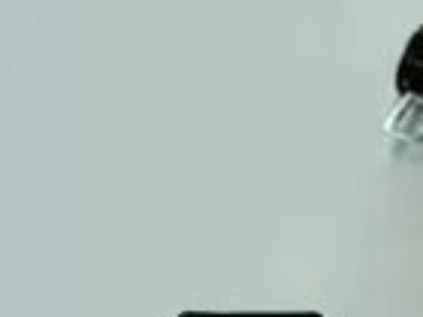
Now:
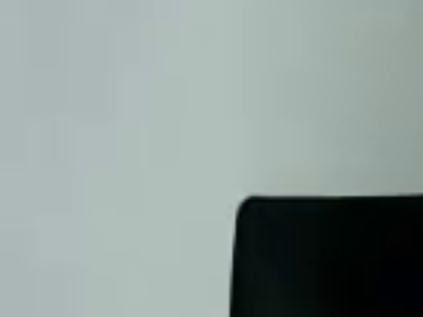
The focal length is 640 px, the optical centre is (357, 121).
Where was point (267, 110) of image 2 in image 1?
[307, 264]
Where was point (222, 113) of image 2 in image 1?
[275, 258]
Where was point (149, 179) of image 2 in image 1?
[210, 291]
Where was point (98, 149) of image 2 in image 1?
[182, 260]
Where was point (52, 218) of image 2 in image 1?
[136, 298]
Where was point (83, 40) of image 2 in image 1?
[194, 177]
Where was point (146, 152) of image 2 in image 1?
[214, 272]
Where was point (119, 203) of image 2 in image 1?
[185, 301]
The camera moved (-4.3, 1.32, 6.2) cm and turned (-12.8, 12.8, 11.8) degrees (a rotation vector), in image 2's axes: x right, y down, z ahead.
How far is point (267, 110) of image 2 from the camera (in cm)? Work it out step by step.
Same point in image 1: (307, 264)
Lens distortion: small
With the camera's turn undone = (307, 264) rotated by (12.8, -12.8, -11.8) degrees = (178, 144)
Parallax in x = 178 - 267 = -89 px
Pixels from centre = 178 - 357 = -179 px
Depth = (focal length · move right - pixels from centre · move ahead) / parallax = (640 · (-4.3) - (-179) · 6.2) / (-89) = (-2752 - (-1109.8)) / (-89) = -1642.2 / (-89) = 18.5 cm
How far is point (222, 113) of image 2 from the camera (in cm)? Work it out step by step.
Same point in image 1: (275, 258)
Lens distortion: small
With the camera's turn undone = (275, 258) rotated by (12.8, -12.8, -11.8) degrees = (144, 146)
Parallax in x = 144 - 222 = -78 px
Pixels from centre = 144 - 357 = -213 px
Depth = (focal length · move right - pixels from centre · move ahead) / parallax = (640 · (-4.3) - (-213) · 6.2) / (-78) = (-2752 - (-1320.6)) / (-78) = -1431.4 / (-78) = 18.4 cm
